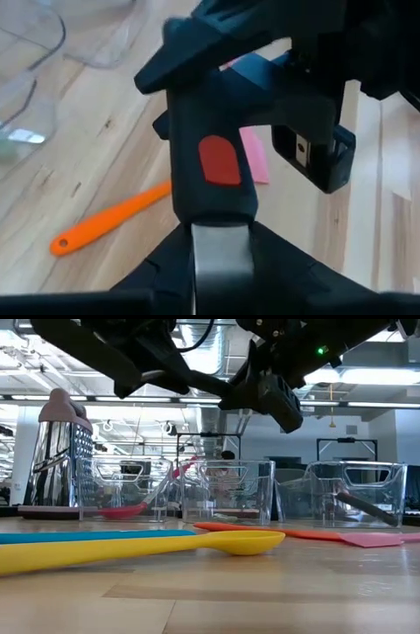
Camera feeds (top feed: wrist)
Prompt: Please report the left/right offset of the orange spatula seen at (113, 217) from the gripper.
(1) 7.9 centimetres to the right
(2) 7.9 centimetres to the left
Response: (2)

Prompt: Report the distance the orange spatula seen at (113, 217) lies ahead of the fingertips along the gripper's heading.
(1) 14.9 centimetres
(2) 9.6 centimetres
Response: (1)

